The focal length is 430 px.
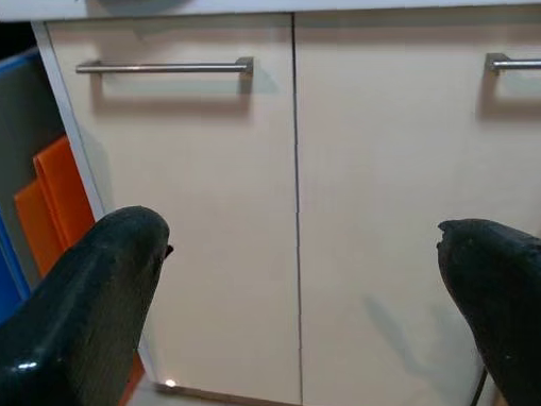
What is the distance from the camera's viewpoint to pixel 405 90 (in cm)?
42.2

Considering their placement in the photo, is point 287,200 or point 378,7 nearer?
point 378,7

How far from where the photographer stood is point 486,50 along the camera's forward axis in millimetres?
388

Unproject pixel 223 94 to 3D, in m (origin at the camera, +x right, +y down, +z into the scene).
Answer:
(-0.050, -0.116, 0.455)

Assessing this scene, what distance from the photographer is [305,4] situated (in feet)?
1.26

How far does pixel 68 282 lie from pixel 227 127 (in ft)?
1.39

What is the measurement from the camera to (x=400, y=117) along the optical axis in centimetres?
43.8

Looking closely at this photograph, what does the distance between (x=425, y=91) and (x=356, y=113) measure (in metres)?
0.07

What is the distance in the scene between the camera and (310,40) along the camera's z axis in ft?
1.35

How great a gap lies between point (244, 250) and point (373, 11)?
330 mm

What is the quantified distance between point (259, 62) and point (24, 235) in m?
0.39

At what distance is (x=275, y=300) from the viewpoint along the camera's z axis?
625 millimetres

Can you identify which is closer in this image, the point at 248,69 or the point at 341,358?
the point at 248,69

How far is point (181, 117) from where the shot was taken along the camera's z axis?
0.48 metres

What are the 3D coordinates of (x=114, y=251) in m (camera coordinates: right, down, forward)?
(-0.028, 0.009, 0.076)

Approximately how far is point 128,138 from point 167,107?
2.69 inches

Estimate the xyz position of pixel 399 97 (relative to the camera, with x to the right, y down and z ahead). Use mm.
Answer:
(128, -105, 427)

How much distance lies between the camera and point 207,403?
872mm

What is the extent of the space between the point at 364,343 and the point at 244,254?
232 mm

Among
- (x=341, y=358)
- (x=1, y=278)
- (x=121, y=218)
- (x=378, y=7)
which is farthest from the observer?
(x=341, y=358)

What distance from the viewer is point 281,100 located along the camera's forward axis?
1.476 ft

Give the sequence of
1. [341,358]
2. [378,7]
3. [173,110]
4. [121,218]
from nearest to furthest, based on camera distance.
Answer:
[121,218], [378,7], [173,110], [341,358]

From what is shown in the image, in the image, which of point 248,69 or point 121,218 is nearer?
point 121,218
